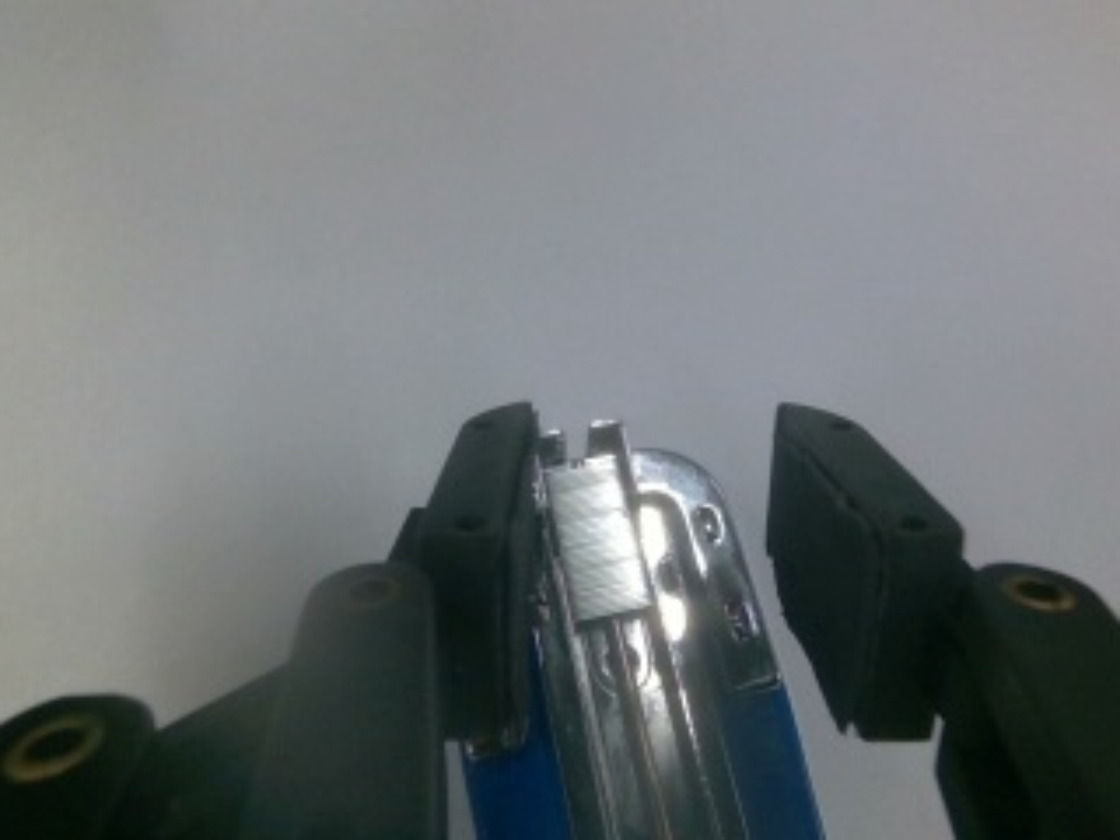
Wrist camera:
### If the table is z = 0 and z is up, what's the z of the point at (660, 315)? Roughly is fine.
0 mm

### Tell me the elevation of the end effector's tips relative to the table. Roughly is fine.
43 mm

